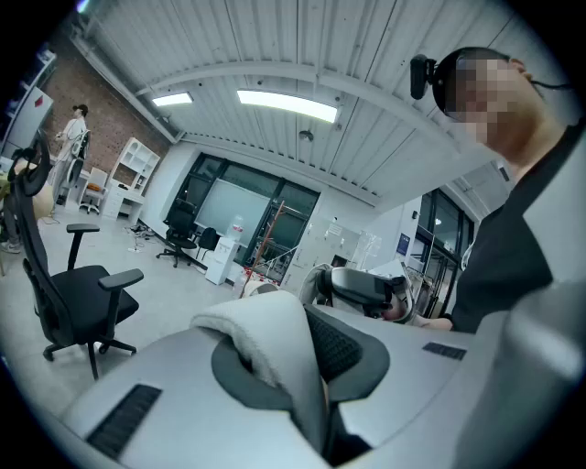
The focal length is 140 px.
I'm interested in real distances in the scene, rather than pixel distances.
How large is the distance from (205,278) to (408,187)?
158.12 inches

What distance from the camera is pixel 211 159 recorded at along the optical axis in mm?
3408

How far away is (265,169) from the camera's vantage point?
323.5cm

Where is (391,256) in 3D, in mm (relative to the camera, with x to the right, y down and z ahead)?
(2173, 470, 2779)

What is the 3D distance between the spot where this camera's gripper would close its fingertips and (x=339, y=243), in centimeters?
234.1

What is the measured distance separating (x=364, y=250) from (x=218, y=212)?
11.314 ft

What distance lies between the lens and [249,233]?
3123 millimetres

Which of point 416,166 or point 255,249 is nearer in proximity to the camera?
point 416,166

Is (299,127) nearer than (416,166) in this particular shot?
No

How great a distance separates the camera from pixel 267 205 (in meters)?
3.168

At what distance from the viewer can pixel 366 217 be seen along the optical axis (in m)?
2.887

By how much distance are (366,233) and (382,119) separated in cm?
184.6

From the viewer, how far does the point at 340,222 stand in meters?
2.879

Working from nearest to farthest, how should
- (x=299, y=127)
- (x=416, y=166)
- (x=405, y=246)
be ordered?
1. (x=416, y=166)
2. (x=299, y=127)
3. (x=405, y=246)

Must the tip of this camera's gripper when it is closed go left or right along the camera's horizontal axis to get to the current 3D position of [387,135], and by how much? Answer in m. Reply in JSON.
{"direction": "right", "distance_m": 1.186}

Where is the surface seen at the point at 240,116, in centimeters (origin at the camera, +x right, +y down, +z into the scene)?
(-104.4, -223.0, 202.1)

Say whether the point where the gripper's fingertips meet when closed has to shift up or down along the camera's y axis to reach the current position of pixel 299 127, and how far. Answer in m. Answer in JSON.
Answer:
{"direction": "up", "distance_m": 1.810}

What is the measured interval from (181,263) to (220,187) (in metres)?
2.093

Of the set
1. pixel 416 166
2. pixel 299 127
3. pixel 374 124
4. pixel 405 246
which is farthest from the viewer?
pixel 405 246

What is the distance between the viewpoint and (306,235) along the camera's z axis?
2333 millimetres

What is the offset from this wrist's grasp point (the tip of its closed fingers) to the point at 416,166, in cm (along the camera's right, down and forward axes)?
(177.3, -108.3, 143.2)

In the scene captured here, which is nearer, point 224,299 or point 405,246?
point 224,299

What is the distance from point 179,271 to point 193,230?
1583 millimetres

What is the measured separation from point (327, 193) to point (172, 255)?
137.52 inches

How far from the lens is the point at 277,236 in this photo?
322.3cm

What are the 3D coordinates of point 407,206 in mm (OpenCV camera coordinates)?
(2838, -735, 2919)

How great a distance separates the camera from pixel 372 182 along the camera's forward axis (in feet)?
8.110
